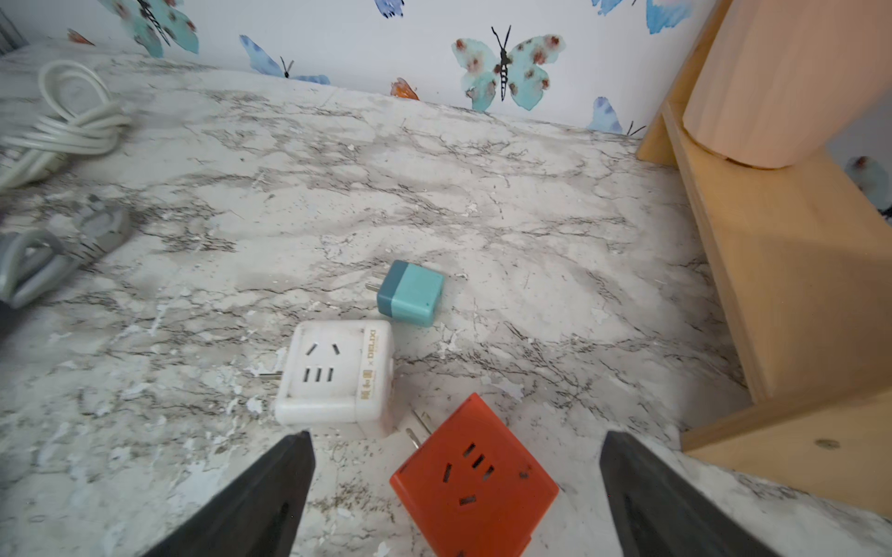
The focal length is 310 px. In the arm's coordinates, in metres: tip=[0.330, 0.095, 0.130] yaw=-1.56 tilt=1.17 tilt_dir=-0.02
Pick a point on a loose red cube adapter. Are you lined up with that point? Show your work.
Loose red cube adapter: at (475, 477)
Where the gripper would land if lowered vertically: (439, 490)
Offset right in the picture: about 0.017 m
Offset up in the picture: about 0.005 m
Picture right, in the arm's axes = (cos(yaw), sin(yaw)) = (cos(-1.56), sin(-1.56)) = (0.011, -1.000)
Picture up, in the arm's axes = (-sin(yaw), cos(yaw)) = (1.000, 0.011)
Move = offset right * picture right + offset up * picture up = 0.017 * (0.011, -1.000) + 0.005 * (1.000, 0.011) = (0.005, -0.017) m
New position = tip + move = (0.330, 0.095) + (0.005, -0.017) = (0.335, 0.078) m
Length of the move = sqrt(0.005^2 + (-0.017)^2) = 0.018 m
Lined up (within 0.02 m)? 0.018 < 0.02, so yes
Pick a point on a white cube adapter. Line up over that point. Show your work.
White cube adapter: at (338, 373)
Where the gripper would land if lowered vertically: (439, 490)
Offset right in the picture: about -0.057 m
Offset up in the picture: about 0.051 m
Picture right, in the arm's axes = (cos(yaw), sin(yaw)) = (cos(-1.56), sin(-1.56)) = (0.011, -1.000)
Picture up, in the arm's axes = (-sin(yaw), cos(yaw)) = (1.000, 0.011)
Move = offset right * picture right + offset up * picture up = -0.057 * (0.011, -1.000) + 0.051 * (1.000, 0.011) = (0.050, 0.058) m
New position = tip + move = (0.330, 0.095) + (0.050, 0.058) = (0.380, 0.153) m
Length of the move = sqrt(0.050^2 + 0.058^2) = 0.077 m
Lined up to begin with (within 0.02 m)? 0.077 >= 0.02, so no
